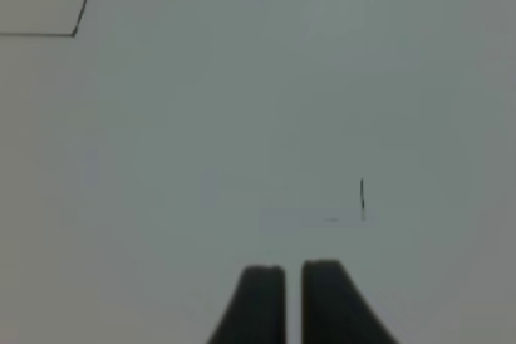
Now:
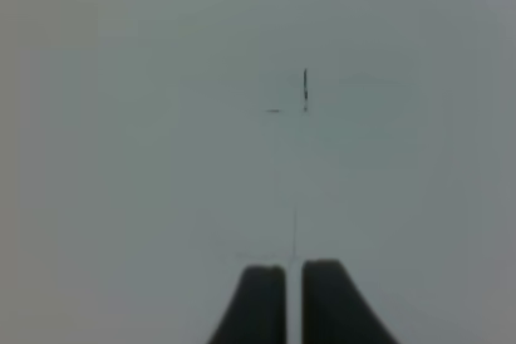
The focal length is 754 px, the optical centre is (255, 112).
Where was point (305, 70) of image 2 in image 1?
[361, 182]
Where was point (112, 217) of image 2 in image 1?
[175, 331]
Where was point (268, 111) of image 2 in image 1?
[325, 223]
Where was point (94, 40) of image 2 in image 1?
[158, 154]
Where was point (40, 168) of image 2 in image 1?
[107, 281]
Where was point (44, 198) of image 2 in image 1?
[110, 311]
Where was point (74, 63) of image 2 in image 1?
[139, 176]
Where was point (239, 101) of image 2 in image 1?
[297, 212]
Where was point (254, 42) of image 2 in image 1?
[310, 153]
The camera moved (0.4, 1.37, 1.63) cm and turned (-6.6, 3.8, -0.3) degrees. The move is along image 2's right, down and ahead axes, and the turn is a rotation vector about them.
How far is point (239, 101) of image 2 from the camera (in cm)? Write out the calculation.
Same point in image 1: (297, 212)
Lens distortion: small
Without the rotation = (297, 212) rotated by (6.6, -3.8, 0.3) degrees = (246, 125)
Parallax in y = 125 - 101 = 24 px
Pixels from centre = 125 - 112 = 13 px
Depth = (focal length · move down - pixels from centre · move ahead) / parallax = (754 · 1.37 - 13 · 1.63) / 24 = (1032.98 - 21.19) / 24 = 1011.79 / 24 = 42.2 cm
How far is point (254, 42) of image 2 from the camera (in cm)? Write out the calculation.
Same point in image 1: (310, 153)
Lens distortion: small
Without the rotation = (310, 153) rotated by (6.6, -3.8, 0.3) degrees = (260, 66)
Parallax in y = 66 - 42 = 24 px
Pixels from centre = 66 - 112 = -46 px
Depth = (focal length · move down - pixels from centre · move ahead) / parallax = (754 · 1.37 - (-46) · 1.63) / 24 = (1032.98 - (-74.98)) / 24 = 1107.96 / 24 = 46.2 cm
